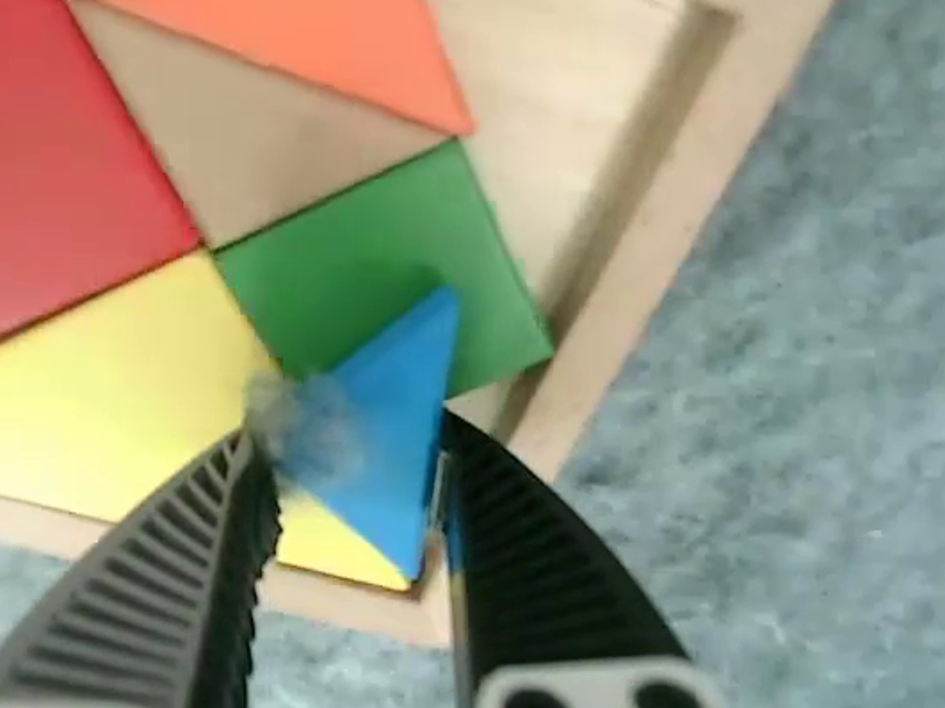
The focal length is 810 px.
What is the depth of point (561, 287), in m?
0.115
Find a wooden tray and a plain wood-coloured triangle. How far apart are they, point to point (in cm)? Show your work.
Wooden tray: pixel (625, 50), depth ~ 9.8 cm
Plain wood-coloured triangle: pixel (253, 143), depth ~ 9.8 cm
Difference in the image plane ~ 4.6 cm
Depth difference = 9.8 - 9.8 = 0.0 cm
Total distance = sqrt(difference in the image plane**2 + depth difference**2) = sqrt(4.6**2 + 0.0**2) = 4.6 cm
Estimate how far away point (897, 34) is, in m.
0.097
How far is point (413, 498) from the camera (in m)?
0.113
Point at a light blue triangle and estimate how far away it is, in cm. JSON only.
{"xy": [392, 379], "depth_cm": 10.3}
